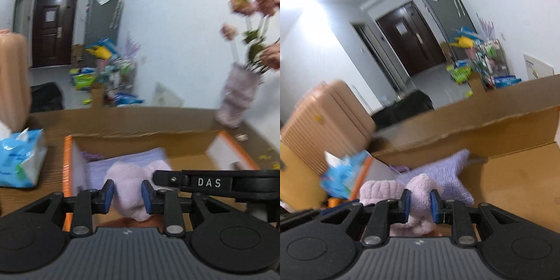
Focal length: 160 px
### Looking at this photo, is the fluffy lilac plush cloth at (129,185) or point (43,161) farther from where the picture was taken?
point (43,161)

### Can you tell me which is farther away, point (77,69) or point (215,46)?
point (77,69)

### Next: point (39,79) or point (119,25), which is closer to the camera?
point (119,25)

